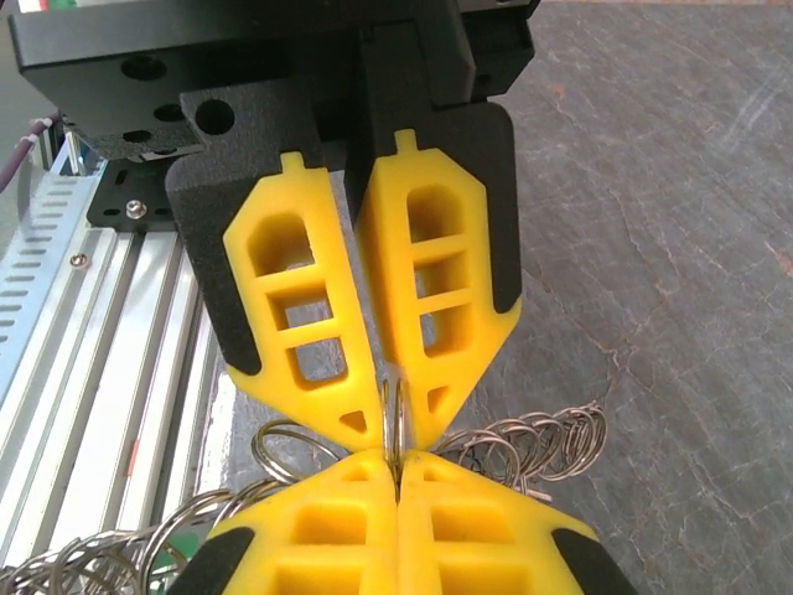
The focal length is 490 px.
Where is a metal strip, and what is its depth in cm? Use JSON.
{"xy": [94, 492], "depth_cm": 24.5}
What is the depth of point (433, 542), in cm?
6.1
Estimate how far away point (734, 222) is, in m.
0.367
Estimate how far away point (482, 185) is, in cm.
9.1
